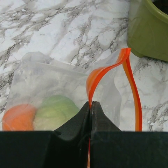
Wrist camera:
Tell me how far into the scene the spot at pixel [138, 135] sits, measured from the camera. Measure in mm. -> Maybe 33 millimeters.
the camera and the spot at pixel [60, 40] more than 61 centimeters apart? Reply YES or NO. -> NO
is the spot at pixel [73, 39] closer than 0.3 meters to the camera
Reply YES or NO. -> NO
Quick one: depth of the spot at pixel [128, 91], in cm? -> About 39.7 centimeters from the camera.
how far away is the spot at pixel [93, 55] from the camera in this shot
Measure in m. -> 0.429 meters or so.
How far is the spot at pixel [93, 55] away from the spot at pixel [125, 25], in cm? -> ~16.1 centimeters
